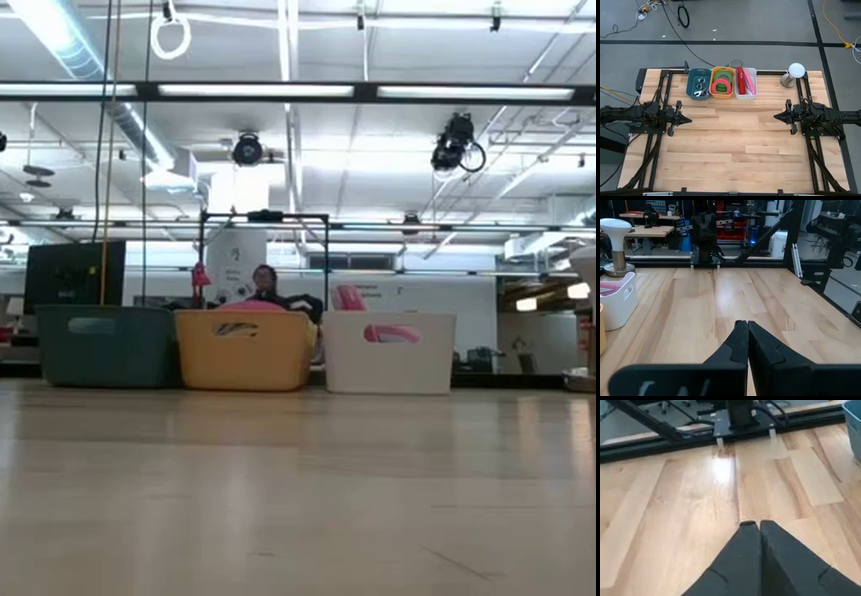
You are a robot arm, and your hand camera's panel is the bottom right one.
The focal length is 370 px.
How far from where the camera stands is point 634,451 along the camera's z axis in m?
0.759

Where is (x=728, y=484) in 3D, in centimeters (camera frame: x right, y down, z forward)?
(-0.3, -2.2, 57.0)

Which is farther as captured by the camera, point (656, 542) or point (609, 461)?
point (609, 461)

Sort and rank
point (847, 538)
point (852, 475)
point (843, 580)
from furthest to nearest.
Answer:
1. point (852, 475)
2. point (847, 538)
3. point (843, 580)

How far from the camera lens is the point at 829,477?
1.735 feet

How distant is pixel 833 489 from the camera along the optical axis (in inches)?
19.54

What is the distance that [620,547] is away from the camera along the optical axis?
0.460 metres

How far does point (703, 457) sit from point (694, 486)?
0.420ft

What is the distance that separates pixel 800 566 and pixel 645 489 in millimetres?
556

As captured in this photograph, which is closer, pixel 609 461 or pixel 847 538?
pixel 847 538

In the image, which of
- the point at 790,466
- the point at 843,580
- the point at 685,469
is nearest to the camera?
the point at 843,580

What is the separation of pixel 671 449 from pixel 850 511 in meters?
0.431

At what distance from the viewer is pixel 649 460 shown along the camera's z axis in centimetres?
73.3

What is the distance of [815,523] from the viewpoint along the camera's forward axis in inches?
17.05

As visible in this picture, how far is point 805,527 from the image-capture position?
1.401ft

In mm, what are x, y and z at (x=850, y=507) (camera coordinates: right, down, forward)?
(146, 11, 449)

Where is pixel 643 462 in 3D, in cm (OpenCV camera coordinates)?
(-17.4, -7.1, 72.6)

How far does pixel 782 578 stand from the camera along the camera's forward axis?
7.9cm

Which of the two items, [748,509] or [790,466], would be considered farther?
[790,466]

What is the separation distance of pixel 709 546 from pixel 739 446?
12.63 inches

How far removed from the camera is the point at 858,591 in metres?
0.067

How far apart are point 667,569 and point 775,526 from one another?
0.318 meters

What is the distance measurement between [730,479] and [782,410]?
0.896 ft
